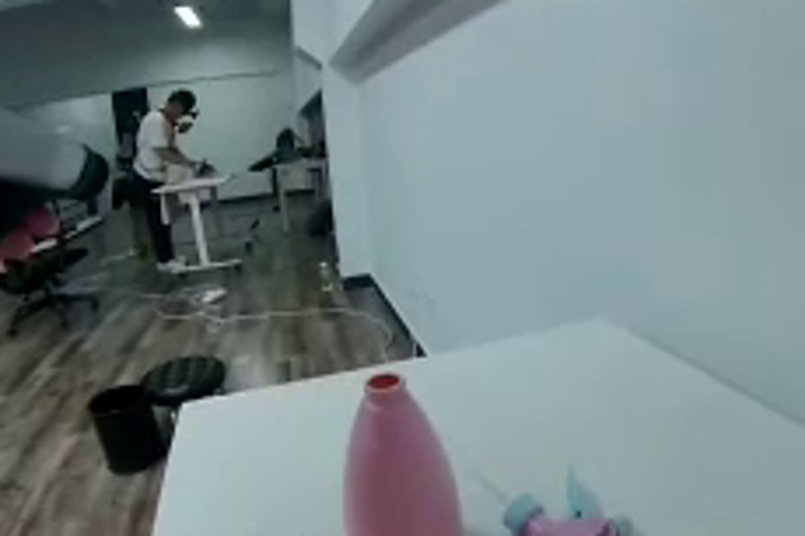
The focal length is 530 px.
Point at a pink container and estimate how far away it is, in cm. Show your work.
Location: (400, 502)
Edges: (344, 490), (448, 473)
Apparent size = √((448 − 344)² + (490 − 473)²) = 105 px
Real size ≈ 6.9 cm
Distance from the camera = focal length × real size / apparent size = 530 × 6.9 / 105 = 34.8 cm
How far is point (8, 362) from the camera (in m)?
2.533
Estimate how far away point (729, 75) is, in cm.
55.4
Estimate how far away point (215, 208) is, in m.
4.744
